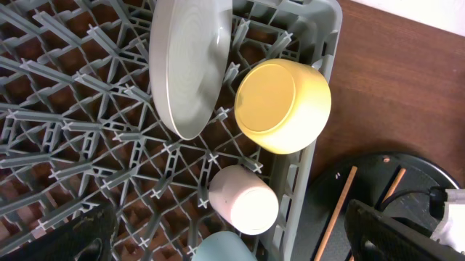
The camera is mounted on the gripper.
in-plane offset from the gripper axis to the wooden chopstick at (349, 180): right 0.191 m and down 0.170 m
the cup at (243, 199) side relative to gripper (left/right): right
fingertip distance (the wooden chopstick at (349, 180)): 0.350 m
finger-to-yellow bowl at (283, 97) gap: 0.179 m
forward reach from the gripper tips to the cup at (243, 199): 0.126 m
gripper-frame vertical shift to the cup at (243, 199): down 0.106 m
